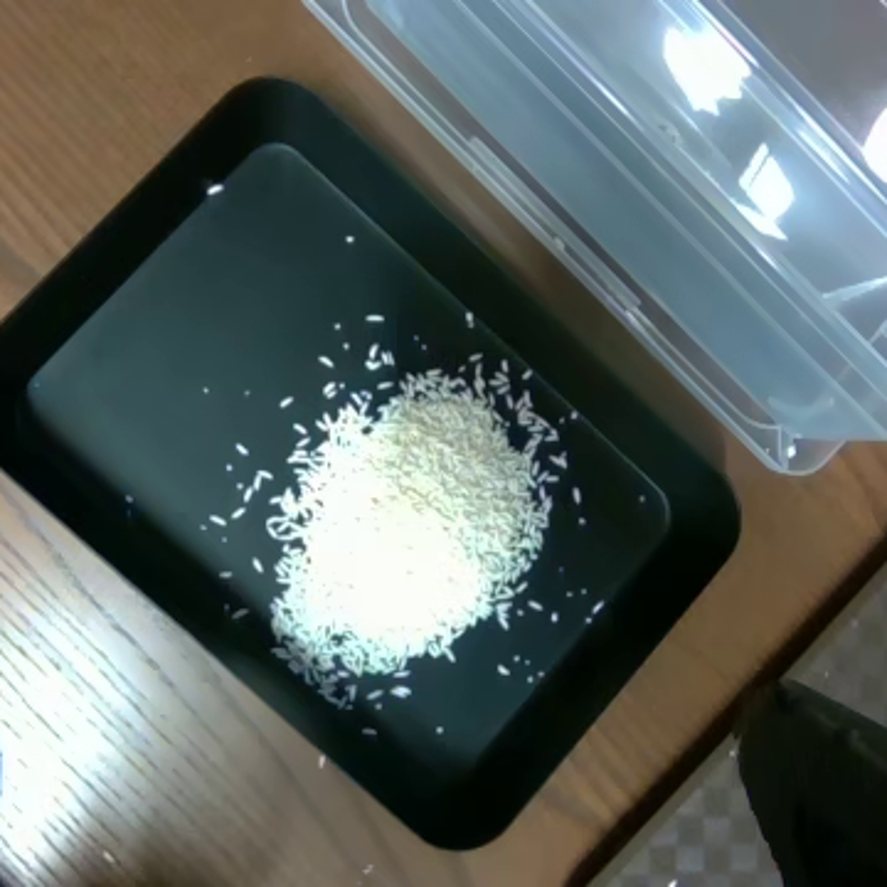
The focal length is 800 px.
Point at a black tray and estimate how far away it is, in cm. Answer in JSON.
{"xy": [272, 242], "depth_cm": 34.8}
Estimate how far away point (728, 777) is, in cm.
35.6
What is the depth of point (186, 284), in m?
0.344
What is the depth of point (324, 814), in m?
0.341
